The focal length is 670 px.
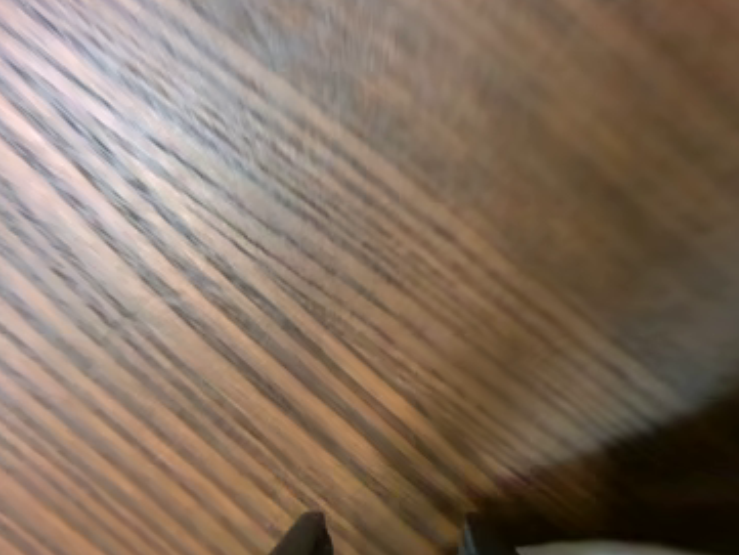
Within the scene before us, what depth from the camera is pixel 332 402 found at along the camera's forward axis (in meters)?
0.100

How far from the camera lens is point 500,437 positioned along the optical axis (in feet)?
0.309

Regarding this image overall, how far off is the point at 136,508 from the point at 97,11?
0.087 meters

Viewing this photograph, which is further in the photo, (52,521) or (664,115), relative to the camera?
(52,521)

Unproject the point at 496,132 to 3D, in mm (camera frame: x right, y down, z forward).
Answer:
(15, -16, 76)

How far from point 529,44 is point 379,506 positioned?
0.073m

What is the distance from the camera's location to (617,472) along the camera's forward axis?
91 millimetres

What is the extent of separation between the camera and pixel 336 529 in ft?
0.368

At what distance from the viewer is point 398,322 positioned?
91 millimetres

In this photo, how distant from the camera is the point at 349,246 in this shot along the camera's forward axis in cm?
8.8

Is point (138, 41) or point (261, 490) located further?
point (261, 490)

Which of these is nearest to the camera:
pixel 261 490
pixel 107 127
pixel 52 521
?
pixel 107 127

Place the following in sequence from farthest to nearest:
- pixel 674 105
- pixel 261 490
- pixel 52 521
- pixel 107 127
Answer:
1. pixel 52 521
2. pixel 261 490
3. pixel 107 127
4. pixel 674 105

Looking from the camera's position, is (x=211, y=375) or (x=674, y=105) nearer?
(x=674, y=105)

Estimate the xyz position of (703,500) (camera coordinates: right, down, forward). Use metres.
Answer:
(0.047, 0.031, 0.089)

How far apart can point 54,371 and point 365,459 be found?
55mm

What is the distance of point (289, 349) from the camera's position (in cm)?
9.8

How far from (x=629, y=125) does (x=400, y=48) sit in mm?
27

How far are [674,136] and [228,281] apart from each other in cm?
6.1

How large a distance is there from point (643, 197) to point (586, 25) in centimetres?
2.0

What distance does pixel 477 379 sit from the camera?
9.1 cm

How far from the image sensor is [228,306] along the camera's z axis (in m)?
0.098

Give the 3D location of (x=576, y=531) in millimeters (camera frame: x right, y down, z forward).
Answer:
(32, 39, 98)
